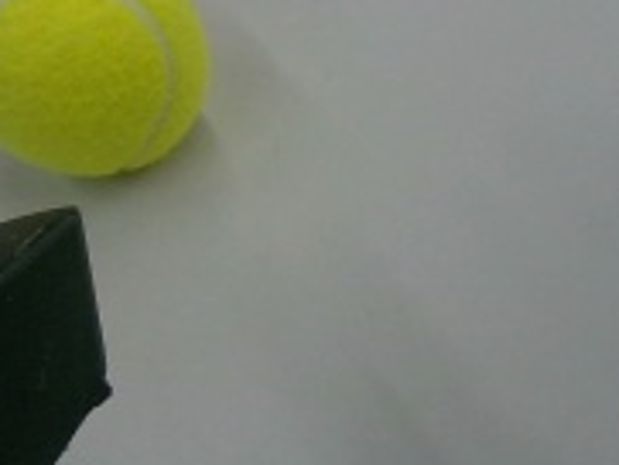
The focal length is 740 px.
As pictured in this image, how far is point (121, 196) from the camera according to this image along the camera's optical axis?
0.752 feet

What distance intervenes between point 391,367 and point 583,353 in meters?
0.05

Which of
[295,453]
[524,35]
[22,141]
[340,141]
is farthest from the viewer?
[524,35]

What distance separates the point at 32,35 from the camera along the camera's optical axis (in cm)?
18.9

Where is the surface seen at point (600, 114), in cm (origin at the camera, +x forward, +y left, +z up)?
(23.3, -9.5, 3.9)

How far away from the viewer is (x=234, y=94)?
250 mm

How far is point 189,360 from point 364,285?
0.164ft

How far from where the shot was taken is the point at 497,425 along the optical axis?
179mm

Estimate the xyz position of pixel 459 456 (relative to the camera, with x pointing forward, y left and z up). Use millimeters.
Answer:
(176, -37, -54)

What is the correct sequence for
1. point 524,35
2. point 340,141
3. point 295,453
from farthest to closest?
point 524,35
point 340,141
point 295,453

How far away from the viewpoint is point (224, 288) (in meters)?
0.21

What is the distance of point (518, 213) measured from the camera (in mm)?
214

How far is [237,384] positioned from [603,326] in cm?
9.8

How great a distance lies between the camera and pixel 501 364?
0.19 m

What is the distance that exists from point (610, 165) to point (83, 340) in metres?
0.18

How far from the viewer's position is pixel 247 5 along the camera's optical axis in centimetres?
27.5

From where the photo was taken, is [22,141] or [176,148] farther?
[176,148]

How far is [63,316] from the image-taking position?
8.4 cm

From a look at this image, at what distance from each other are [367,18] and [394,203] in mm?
83

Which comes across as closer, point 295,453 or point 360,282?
point 295,453

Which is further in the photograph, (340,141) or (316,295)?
(340,141)

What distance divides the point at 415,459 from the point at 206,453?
0.165ft

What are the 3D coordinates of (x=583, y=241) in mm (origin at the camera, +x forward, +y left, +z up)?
(207, -80, -3)
